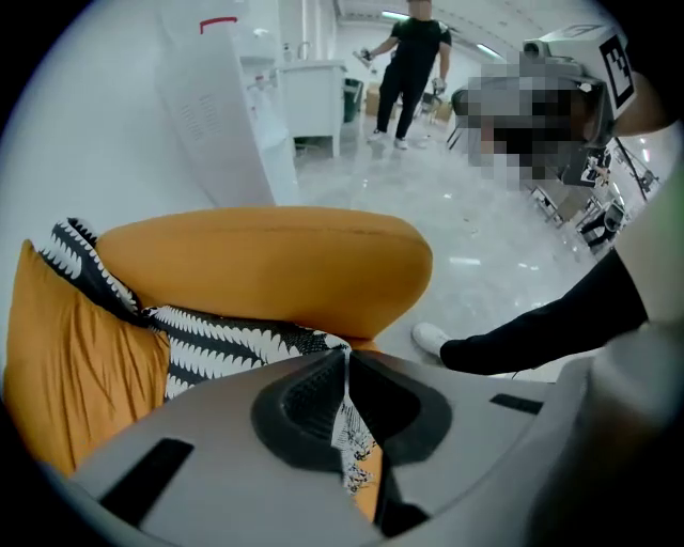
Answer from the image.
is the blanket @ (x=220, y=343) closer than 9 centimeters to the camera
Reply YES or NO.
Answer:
NO.
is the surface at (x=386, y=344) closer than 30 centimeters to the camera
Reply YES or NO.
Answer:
NO.
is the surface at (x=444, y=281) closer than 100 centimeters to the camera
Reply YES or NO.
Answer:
YES.
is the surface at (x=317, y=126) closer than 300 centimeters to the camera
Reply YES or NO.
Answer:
YES.
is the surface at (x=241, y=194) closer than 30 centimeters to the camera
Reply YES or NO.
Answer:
NO.
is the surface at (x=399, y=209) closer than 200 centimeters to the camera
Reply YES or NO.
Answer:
YES.
